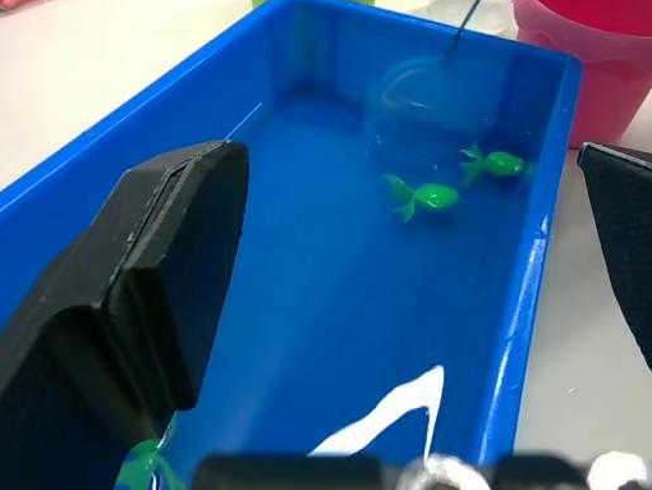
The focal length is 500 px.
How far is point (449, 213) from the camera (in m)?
0.267
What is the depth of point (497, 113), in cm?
29.0
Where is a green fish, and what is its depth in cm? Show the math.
Position in the image: (499, 163)
Edges: (462, 166), (513, 156)
Apparent size = sqrt((513 - 462)^2 + (166 - 156)^2) = 52 px
Actual size: about 3.1 cm
Distance from the camera = focal length * actual size / apparent size = 500 * 3.1 / 52 = 29.8 cm
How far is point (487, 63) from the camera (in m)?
0.280
